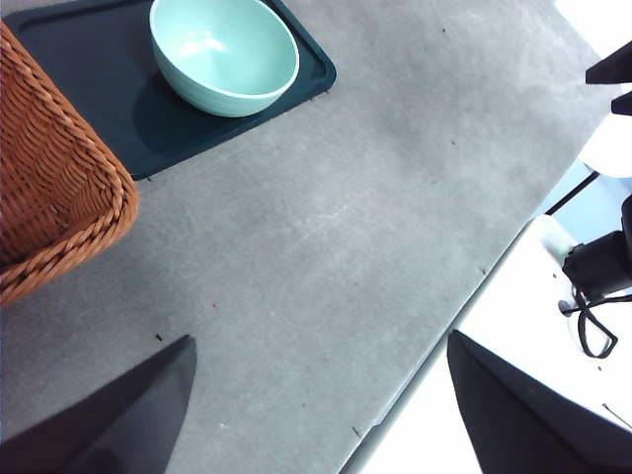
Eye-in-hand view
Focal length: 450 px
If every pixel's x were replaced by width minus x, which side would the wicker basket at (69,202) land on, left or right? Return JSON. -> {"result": "right"}
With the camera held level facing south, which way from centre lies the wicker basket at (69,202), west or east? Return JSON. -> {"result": "east"}
